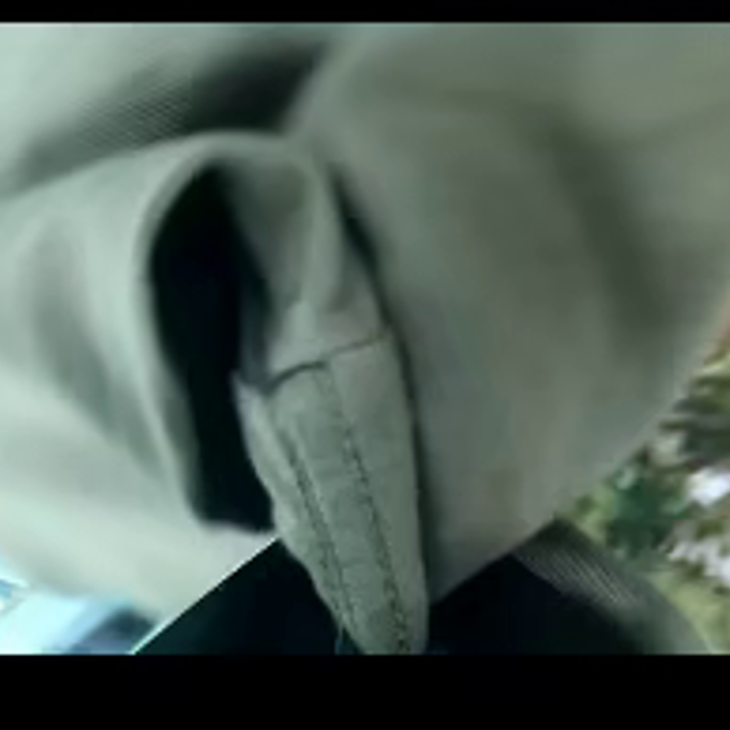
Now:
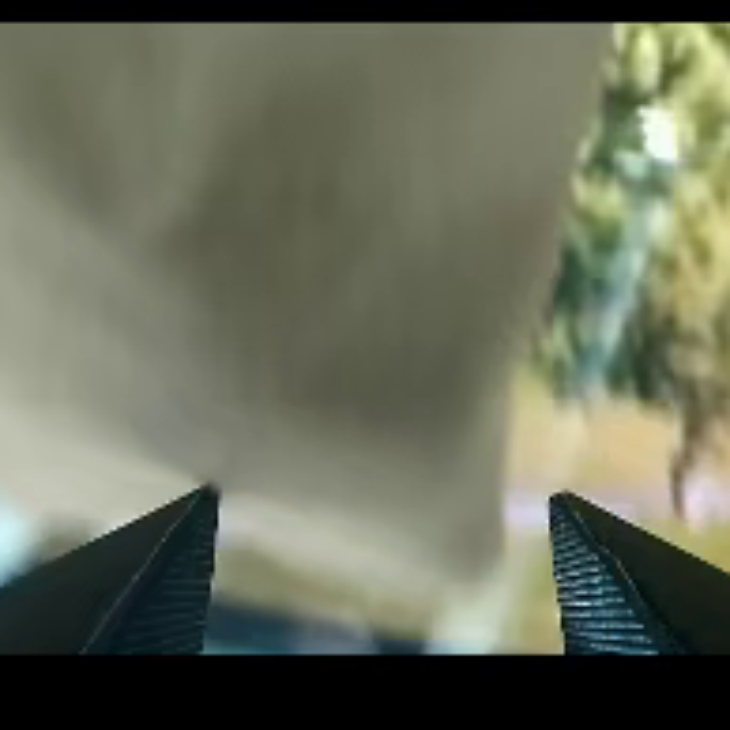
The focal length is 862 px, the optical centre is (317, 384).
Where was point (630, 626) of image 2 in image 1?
on the gripper
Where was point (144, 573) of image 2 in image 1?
on the gripper
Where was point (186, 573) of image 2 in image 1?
on the gripper
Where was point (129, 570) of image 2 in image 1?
on the gripper
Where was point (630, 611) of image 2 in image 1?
on the gripper
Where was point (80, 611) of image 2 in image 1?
on the gripper
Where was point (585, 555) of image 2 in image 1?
on the gripper
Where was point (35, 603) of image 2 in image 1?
on the gripper
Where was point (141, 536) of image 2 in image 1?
on the gripper
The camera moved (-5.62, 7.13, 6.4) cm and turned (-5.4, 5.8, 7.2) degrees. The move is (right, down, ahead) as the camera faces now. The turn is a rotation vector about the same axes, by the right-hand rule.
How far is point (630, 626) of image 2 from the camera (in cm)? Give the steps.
Match in image 1: it moves with the camera, so can't triangulate
Depth ≈ 12.9 cm
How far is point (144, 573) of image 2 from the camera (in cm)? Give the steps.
Match in image 1: it moves with the camera, so can't triangulate
Depth ≈ 12.7 cm
